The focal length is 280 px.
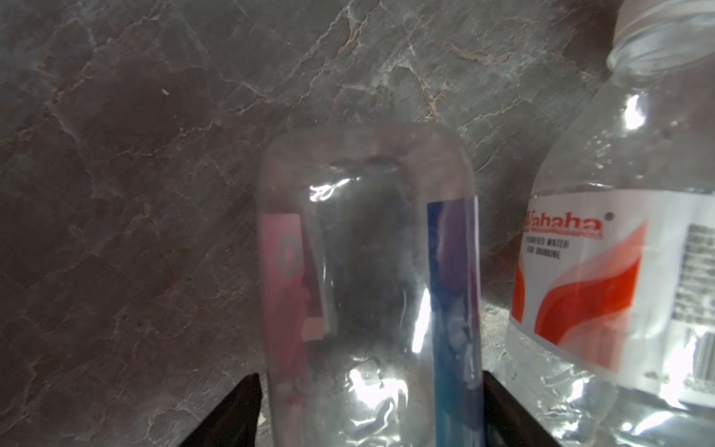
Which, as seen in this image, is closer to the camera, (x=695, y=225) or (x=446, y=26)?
(x=695, y=225)

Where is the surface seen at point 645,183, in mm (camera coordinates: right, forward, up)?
(77, 71, 10)

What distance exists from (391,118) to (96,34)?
13.6cm

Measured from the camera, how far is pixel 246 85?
129mm

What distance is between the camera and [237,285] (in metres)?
0.13

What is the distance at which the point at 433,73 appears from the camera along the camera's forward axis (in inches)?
4.97

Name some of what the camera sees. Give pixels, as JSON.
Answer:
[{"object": "small clear bottle", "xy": [368, 284]}]

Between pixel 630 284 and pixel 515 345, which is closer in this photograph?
pixel 630 284

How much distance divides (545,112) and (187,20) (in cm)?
16.6

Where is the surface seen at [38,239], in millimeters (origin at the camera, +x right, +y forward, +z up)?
(-146, 133, -7)

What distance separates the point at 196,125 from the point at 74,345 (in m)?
0.11

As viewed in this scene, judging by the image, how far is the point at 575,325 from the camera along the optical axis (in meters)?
0.08

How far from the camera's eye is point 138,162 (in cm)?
13.1

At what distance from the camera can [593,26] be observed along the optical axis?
12.4 cm

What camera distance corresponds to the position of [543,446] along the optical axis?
6.1 cm

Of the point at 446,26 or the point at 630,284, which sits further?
the point at 446,26

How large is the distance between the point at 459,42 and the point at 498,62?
0.02 m

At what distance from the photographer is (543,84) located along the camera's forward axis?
0.410 feet
